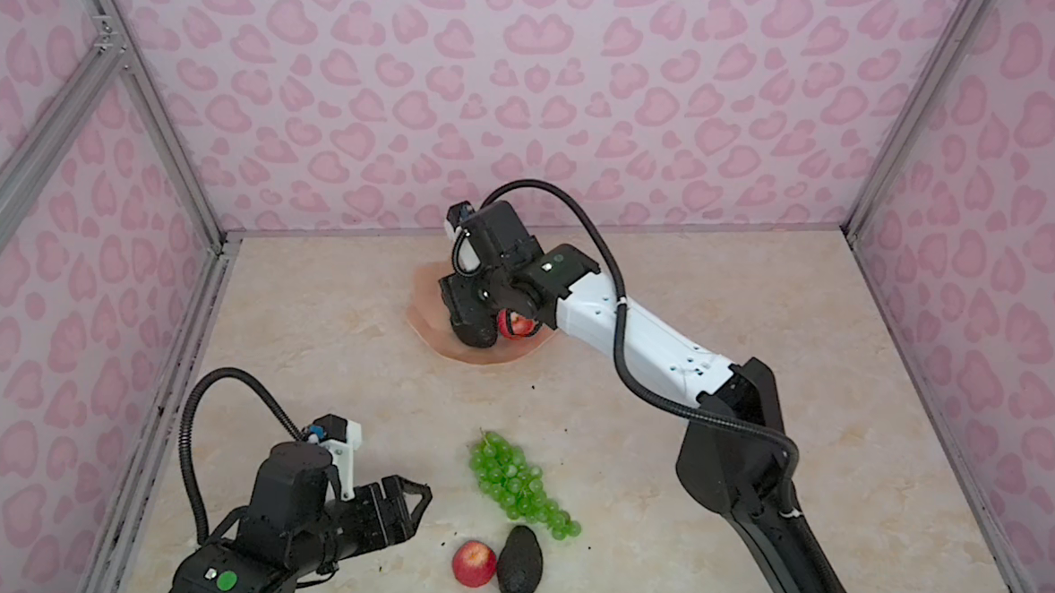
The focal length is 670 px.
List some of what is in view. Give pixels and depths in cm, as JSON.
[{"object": "dark avocado", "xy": [518, 571], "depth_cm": 80.0}, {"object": "diagonal aluminium frame bar", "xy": [102, 55], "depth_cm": 90.8}, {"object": "green fake grape bunch", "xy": [498, 465], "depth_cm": 90.7}]
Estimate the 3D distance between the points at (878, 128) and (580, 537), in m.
0.816
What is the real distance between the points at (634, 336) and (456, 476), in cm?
41.5
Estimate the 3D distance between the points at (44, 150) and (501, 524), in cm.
71.7
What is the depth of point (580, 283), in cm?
68.8
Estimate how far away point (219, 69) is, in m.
1.017
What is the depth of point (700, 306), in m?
1.119
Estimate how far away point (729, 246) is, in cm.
122.1
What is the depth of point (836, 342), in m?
1.070
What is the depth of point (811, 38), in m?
0.988
